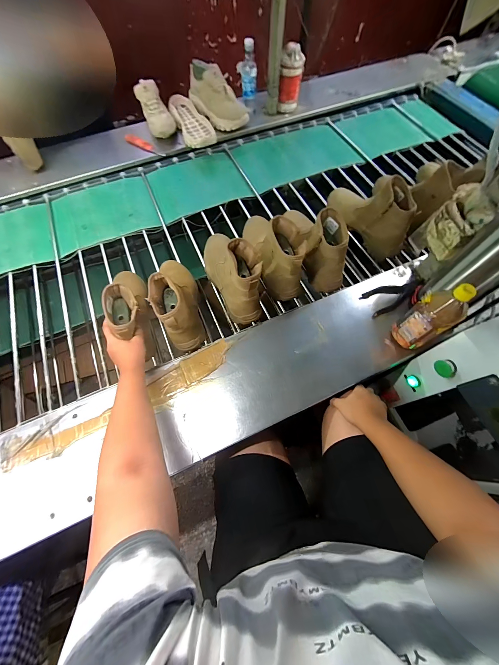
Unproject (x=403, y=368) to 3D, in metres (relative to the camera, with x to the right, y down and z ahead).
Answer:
(0.439, 0.103, 0.731)

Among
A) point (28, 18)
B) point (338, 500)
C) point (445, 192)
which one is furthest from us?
point (28, 18)

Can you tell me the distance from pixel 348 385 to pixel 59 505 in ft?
2.230

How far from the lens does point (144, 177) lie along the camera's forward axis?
3.383 feet

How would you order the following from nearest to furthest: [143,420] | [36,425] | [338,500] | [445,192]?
[143,420], [338,500], [36,425], [445,192]

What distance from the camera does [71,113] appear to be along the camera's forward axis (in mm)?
1204

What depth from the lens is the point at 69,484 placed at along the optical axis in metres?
0.547

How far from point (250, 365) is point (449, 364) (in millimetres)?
443

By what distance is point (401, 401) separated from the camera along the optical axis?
0.778 meters

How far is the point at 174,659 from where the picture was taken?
0.588 feet

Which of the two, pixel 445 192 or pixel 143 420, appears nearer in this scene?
pixel 143 420

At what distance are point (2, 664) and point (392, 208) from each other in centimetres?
141.0

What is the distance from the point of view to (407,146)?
43.95 inches

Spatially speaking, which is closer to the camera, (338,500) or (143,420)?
(143,420)

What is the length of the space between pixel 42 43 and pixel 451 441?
211.6 centimetres

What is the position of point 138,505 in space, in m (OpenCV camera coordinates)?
(-0.147, 0.231, 0.343)

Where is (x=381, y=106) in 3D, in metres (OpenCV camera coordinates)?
(0.669, -1.144, 1.302)

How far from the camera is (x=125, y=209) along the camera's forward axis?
0.949 m

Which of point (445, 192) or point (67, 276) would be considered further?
point (67, 276)

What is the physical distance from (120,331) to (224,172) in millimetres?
799

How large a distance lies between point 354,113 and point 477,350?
134.7 centimetres

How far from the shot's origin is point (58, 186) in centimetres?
100.7

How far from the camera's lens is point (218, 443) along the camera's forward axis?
0.566 metres
